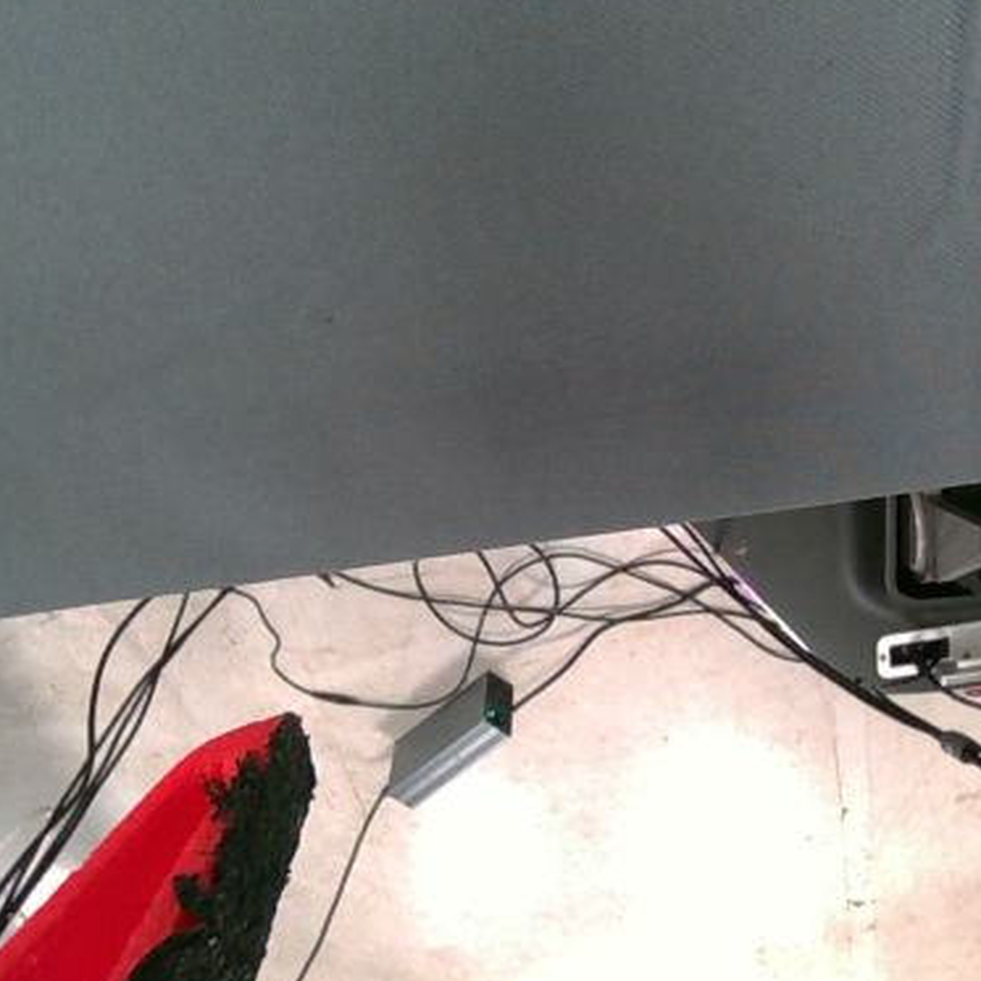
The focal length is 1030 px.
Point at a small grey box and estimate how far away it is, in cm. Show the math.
Pixel: (474, 724)
Opposite edges: (390, 784), (511, 695)
Apparent size = sqrt((511 - 390)^2 + (784 - 695)^2) = 150 px
Physical size ≈ 21.7 cm
Distance from the camera = focal length * physical size / apparent size = 1030 * 21.7 / 150 = 149.0 cm
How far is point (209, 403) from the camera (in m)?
0.211
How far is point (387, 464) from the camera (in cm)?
22.3
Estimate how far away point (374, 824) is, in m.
1.662
